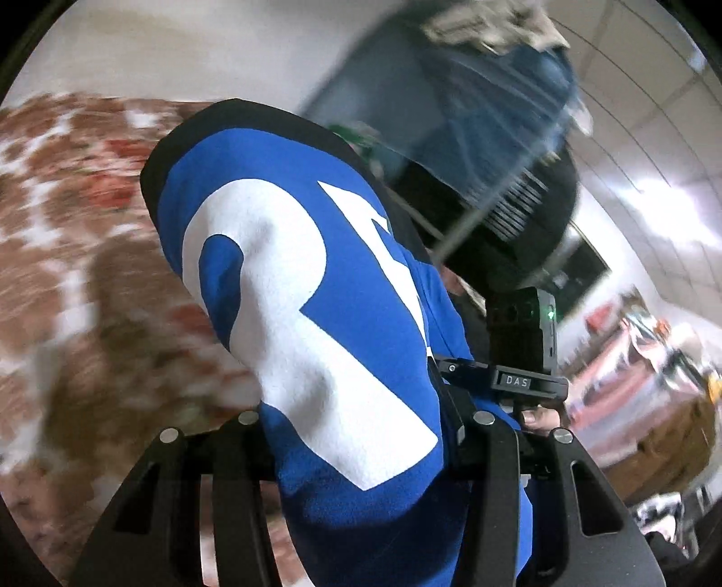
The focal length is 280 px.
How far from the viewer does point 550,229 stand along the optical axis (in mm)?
817

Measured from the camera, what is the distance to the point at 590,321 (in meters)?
3.033

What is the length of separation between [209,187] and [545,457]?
144mm

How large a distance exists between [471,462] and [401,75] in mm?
1239

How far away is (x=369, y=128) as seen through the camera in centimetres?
114.9

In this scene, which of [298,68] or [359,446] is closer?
[359,446]

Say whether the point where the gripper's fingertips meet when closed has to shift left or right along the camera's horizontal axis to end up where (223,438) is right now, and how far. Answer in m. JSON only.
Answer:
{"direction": "left", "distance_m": 0.042}

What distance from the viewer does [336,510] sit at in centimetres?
5.8

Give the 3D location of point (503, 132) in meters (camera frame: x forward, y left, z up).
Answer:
(0.728, -0.463, 0.554)

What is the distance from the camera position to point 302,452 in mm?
65

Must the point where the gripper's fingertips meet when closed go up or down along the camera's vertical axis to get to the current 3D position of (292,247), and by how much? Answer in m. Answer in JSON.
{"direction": "up", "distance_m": 0.049}

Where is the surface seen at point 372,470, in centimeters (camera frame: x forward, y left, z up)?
(6.3, -0.2, -4.5)

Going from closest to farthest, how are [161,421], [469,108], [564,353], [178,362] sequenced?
1. [161,421]
2. [178,362]
3. [469,108]
4. [564,353]

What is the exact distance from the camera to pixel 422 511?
0.202ft

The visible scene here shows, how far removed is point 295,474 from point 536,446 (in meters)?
0.074

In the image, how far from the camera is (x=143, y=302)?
0.269 meters

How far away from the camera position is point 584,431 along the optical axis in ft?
5.666

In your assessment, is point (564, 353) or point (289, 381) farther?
point (564, 353)

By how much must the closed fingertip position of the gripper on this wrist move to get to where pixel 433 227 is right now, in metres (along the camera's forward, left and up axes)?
(0.798, -0.235, 0.279)

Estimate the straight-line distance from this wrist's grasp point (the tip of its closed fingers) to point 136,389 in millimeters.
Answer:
245

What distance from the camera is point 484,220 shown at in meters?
0.935

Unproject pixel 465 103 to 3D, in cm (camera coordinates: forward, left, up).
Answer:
(73.9, -34.1, 67.0)

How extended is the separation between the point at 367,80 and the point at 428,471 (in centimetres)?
143.6

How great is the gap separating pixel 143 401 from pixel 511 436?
29.7cm

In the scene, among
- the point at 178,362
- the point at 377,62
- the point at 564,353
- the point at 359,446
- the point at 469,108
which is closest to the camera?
the point at 359,446

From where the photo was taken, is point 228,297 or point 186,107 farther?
point 186,107
